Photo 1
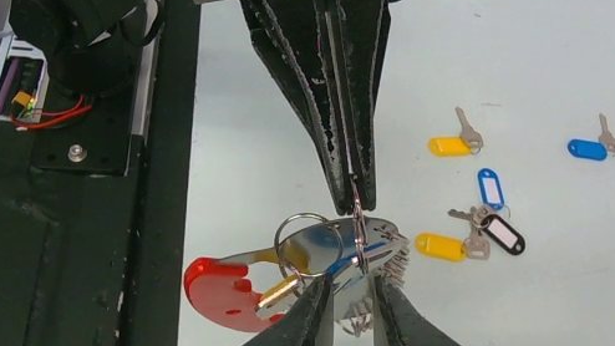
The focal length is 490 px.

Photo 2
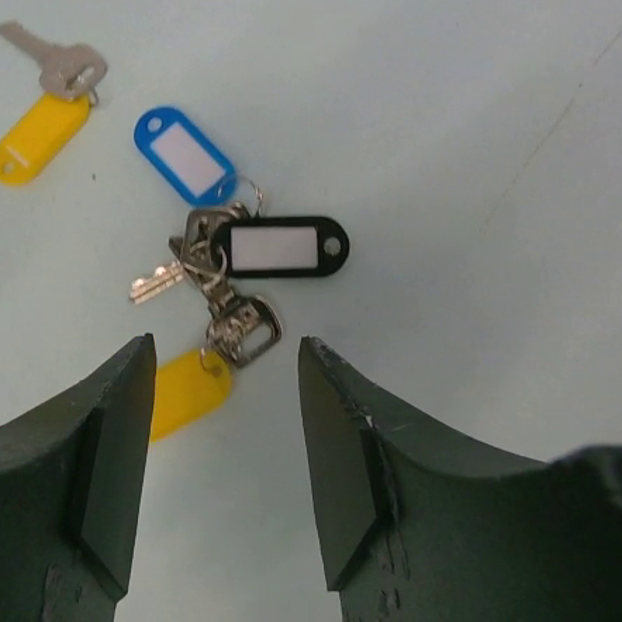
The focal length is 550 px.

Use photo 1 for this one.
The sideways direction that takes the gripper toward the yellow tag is right.
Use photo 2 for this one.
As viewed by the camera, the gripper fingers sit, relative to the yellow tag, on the right.
